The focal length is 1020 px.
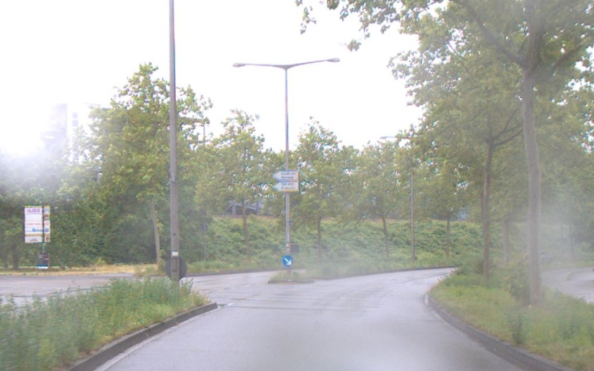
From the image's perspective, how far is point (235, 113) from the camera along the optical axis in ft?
248

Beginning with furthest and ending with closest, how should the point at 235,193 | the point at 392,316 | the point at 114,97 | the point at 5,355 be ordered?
the point at 235,193 → the point at 114,97 → the point at 392,316 → the point at 5,355

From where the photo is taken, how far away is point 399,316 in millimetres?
26837

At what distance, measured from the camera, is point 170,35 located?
27564 mm

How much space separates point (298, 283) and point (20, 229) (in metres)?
21.8

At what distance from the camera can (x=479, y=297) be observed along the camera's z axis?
1201 inches

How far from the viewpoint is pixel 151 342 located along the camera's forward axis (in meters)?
17.5

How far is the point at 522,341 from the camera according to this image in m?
16.7

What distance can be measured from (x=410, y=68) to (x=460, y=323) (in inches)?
672

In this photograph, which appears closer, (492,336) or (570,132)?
(492,336)

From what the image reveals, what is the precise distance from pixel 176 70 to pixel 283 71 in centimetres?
2274

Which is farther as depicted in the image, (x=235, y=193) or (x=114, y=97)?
(x=235, y=193)

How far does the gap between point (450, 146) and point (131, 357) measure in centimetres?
3744

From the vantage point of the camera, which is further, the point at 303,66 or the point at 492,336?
the point at 303,66

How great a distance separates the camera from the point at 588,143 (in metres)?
34.6

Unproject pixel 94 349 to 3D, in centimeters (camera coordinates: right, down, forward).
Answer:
(-270, 208, 1344)

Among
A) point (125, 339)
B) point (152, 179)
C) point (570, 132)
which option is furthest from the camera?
point (152, 179)

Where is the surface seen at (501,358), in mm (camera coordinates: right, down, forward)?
(3167, 2574, 16062)

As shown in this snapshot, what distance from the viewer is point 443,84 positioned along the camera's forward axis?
37.1m

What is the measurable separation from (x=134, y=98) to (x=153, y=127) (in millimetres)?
2304

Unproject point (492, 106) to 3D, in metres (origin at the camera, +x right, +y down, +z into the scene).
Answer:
(6.68, -2.55, 36.00)

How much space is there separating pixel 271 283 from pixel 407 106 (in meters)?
11.5

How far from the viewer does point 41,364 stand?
1040 cm
